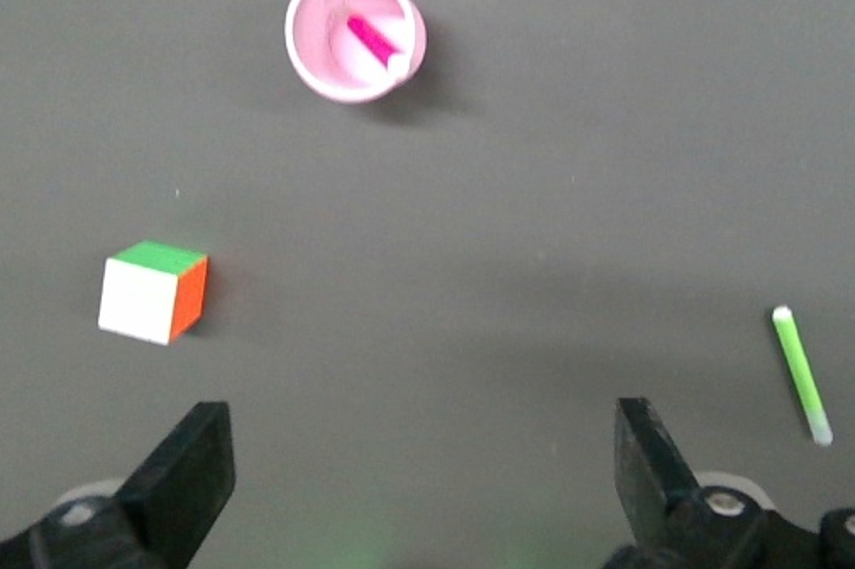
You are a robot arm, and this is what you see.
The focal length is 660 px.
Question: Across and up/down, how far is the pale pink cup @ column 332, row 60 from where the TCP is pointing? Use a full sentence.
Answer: Centering the claw on the pale pink cup @ column 332, row 60 means moving it 9.5 cm left and 13.6 cm up.

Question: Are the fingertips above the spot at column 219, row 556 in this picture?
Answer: Yes.

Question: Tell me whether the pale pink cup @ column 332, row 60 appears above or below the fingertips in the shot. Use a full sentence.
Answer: In the shot, the pale pink cup @ column 332, row 60 is above the fingertips.

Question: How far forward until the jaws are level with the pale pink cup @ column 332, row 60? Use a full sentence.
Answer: The forward distance from the fingertips along the gripper's axis to the pale pink cup @ column 332, row 60 is 35.8 cm.

